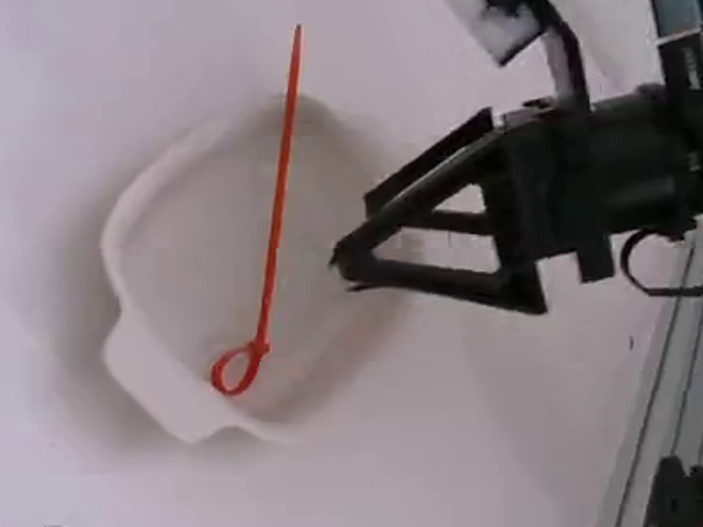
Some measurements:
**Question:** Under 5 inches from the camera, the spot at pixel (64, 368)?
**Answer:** no

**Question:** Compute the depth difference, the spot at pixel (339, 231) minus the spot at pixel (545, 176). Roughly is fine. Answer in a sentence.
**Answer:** The spot at pixel (339, 231) is farther from the camera than the spot at pixel (545, 176) by 8 inches.

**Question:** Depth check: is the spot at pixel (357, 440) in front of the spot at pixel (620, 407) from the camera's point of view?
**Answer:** yes

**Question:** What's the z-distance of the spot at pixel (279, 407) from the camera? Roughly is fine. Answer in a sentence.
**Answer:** The camera is separated from the spot at pixel (279, 407) by 14 inches.

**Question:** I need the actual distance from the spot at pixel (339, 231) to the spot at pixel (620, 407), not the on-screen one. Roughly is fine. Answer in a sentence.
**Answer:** Between the spot at pixel (339, 231) and the spot at pixel (620, 407), the distance is 13 inches.

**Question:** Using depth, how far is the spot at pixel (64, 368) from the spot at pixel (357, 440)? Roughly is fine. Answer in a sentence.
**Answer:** The actual distance between the spot at pixel (64, 368) and the spot at pixel (357, 440) is close to 6 inches.

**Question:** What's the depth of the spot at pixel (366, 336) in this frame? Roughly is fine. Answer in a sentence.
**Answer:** The z-distance from the camera to the spot at pixel (366, 336) is 15 inches.

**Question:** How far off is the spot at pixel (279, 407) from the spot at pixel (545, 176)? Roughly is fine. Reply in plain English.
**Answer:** Straight-line distance, the spot at pixel (545, 176) to the spot at pixel (279, 407): 8 inches.

